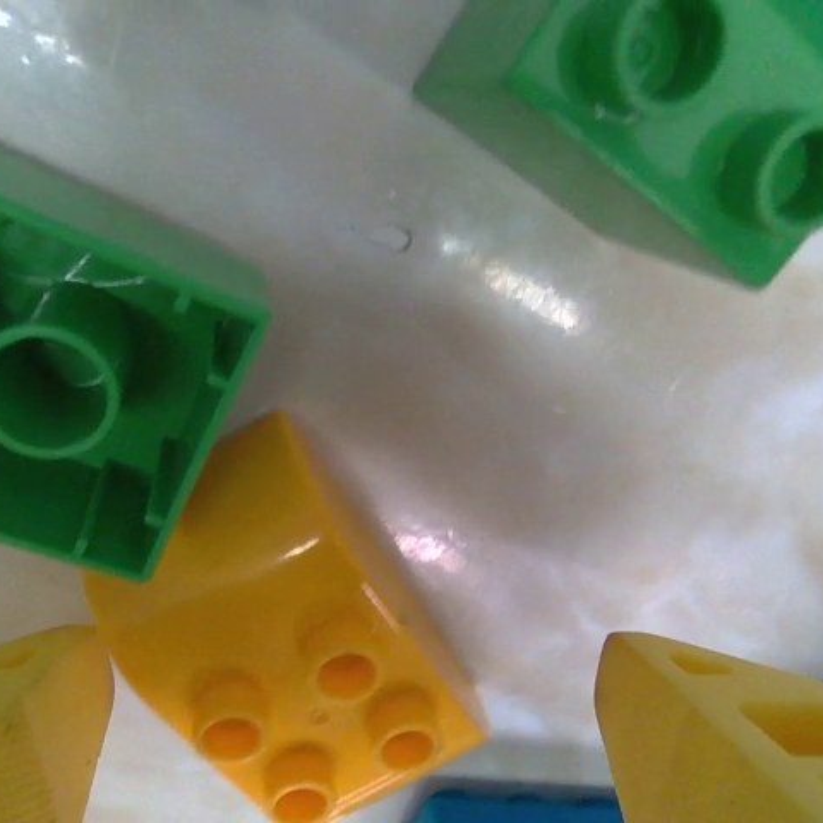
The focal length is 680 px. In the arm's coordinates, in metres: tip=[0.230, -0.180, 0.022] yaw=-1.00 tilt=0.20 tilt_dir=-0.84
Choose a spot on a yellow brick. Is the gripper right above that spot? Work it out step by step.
Yellow brick: at (282, 642)
Going straight down, the gripper lands at: (354, 663)
Gap right in the picture ≈ -0.010 m
Gap up in the picture ≈ 0.012 m
Picture right, in the arm's axes = (cos(yaw), sin(yaw)) = (cos(-1.00), sin(-1.00)) = (0.540, -0.841)
Picture up, in the arm's axes = (-sin(yaw), cos(yaw)) = (0.841, 0.540)
Move = gap right × picture right + gap up × picture up = -0.010 × (0.540, -0.841) + 0.012 × (0.841, 0.540) = (0.005, 0.015) m
Goal = tip + move = (0.230, -0.180) + (0.005, 0.015) = (0.235, -0.165) m
Length of the move = √(0.005² + 0.015²) = 0.016 m
Lined up (within 0.02 m)? 0.016 < 0.02, so yes
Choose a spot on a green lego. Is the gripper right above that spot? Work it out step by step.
Green lego: at (91, 412)
Going straight down, the gripper lands at: (354, 663)
Gap right in the picture ≈ -0.027 m
Gap up in the picture ≈ 0.043 m
Picture right, in the arm's axes = (cos(yaw), sin(yaw)) = (cos(-1.00), sin(-1.00)) = (0.540, -0.841)
Picture up, in the arm's axes = (-sin(yaw), cos(yaw)) = (0.841, 0.540)
Move = gap right × picture right + gap up × picture up = -0.027 × (0.540, -0.841) + 0.043 × (0.841, 0.540) = (0.022, 0.046) m
Goal = tip + move = (0.230, -0.180) + (0.022, 0.046) = (0.252, -0.134) m
Length of the move = √(0.022² + 0.046²) = 0.051 m
Lined up (within 0.02 m)? 0.051 ≥ 0.02, so no
